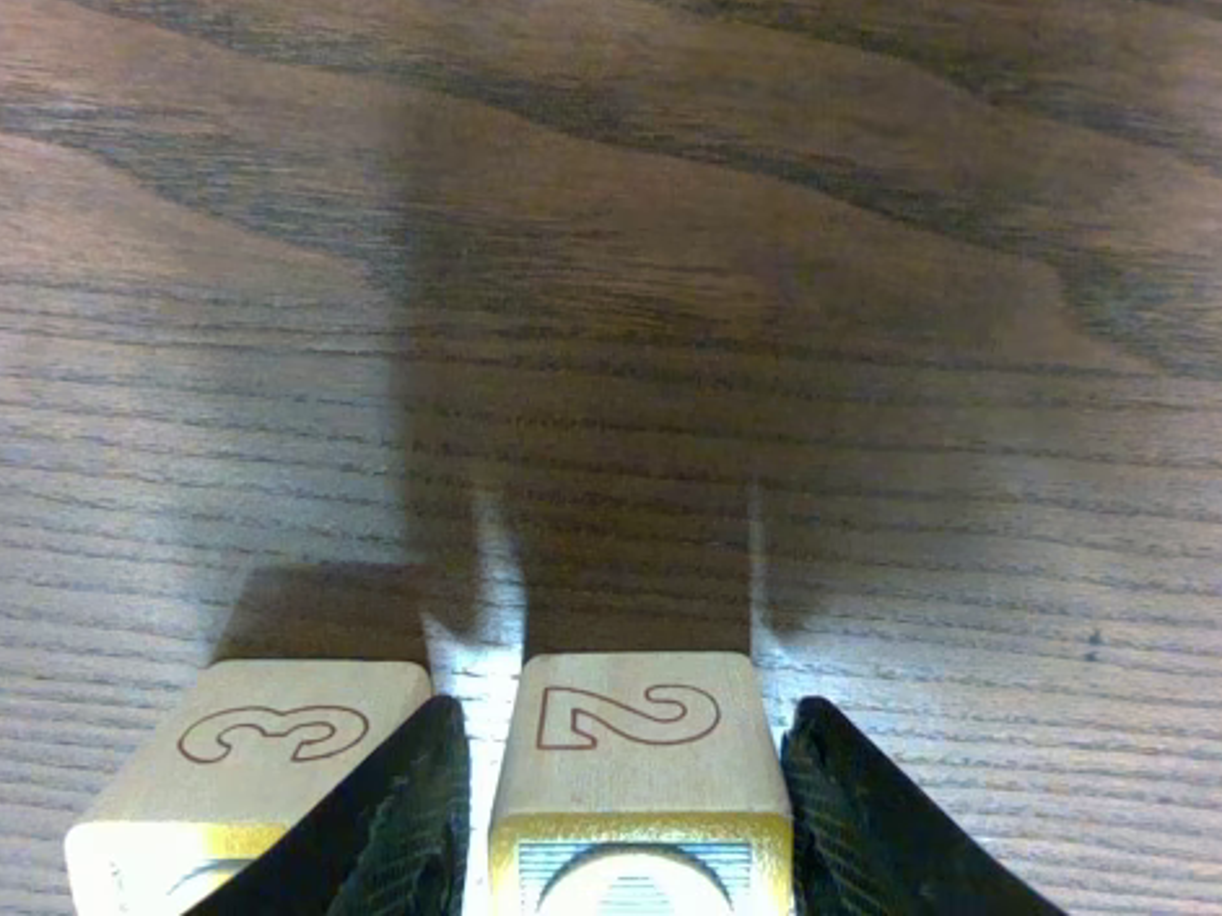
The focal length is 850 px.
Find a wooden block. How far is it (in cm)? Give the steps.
Location: (644, 808)
Endpoints: (499, 784), (782, 784)
Apparent size = 782 - 499 = 283 px
Physical size ≈ 2.7 cm
Depth = focal length × physical size / apparent size = 850 × 2.7 / 283 = 8.1 cm
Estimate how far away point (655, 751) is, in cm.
8.2
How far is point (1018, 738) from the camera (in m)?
0.112
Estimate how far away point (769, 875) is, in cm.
7.8
